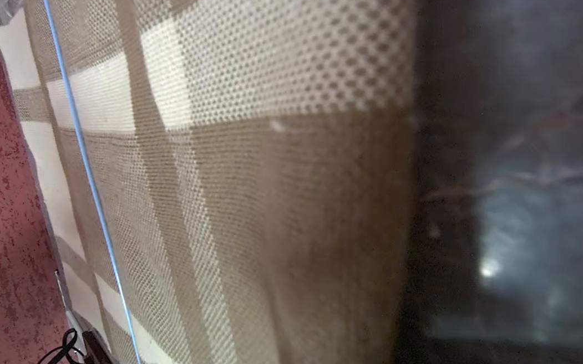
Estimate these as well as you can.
Relative to the camera, pixel (223, 185) sits at a depth of 4 inches.
Relative to the camera, pixel (248, 274) sits at a depth of 4 inches.
Relative to the camera, pixel (30, 228) sits at a depth of 24 inches.
Relative to the camera, pixel (508, 278) sits at a depth of 3 inches.
